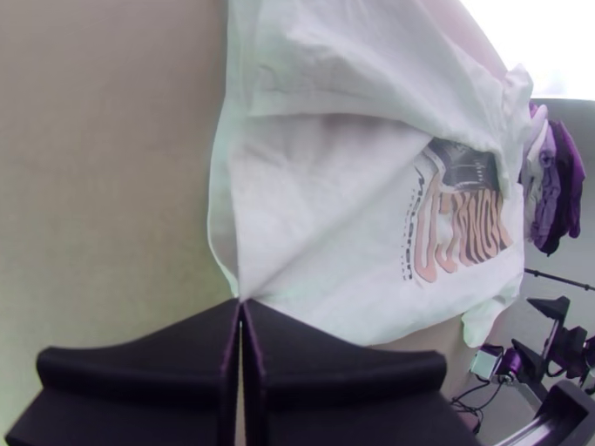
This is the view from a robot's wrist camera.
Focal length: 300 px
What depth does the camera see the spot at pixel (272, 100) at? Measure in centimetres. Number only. 15.0
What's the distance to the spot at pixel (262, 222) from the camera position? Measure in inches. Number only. 6.0
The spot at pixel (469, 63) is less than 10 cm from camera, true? no
